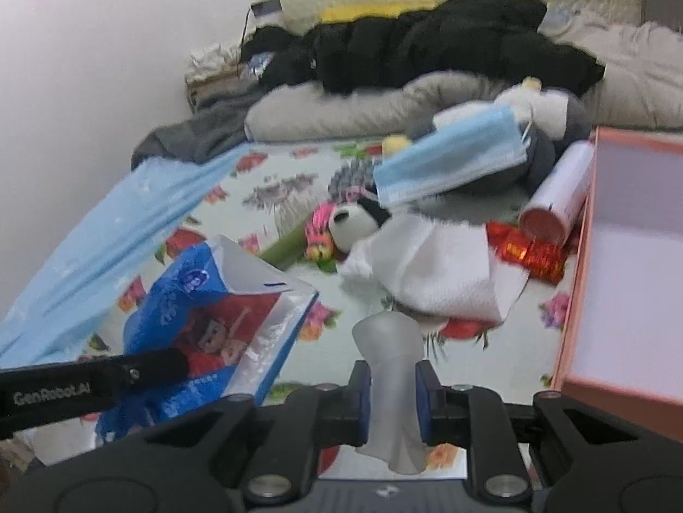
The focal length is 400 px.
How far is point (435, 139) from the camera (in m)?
0.437
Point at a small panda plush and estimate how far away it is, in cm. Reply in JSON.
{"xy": [356, 220], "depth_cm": 43.7}
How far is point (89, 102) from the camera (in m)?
1.133
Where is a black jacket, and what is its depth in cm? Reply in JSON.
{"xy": [489, 36], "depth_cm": 61.4}
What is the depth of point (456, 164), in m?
0.432
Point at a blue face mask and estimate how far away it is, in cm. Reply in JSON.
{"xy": [484, 144], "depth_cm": 41.1}
